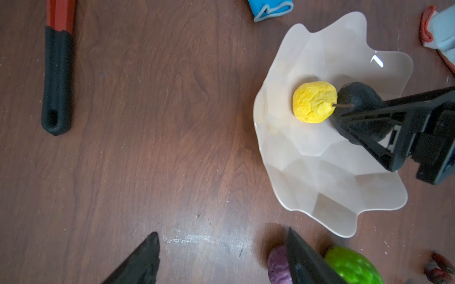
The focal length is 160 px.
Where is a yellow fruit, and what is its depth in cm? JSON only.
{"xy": [315, 97], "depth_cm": 22.3}
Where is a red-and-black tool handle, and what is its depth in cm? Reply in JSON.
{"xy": [56, 114], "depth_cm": 18.2}
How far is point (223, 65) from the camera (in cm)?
23.3
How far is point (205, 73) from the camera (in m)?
0.227
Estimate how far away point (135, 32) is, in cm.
20.8
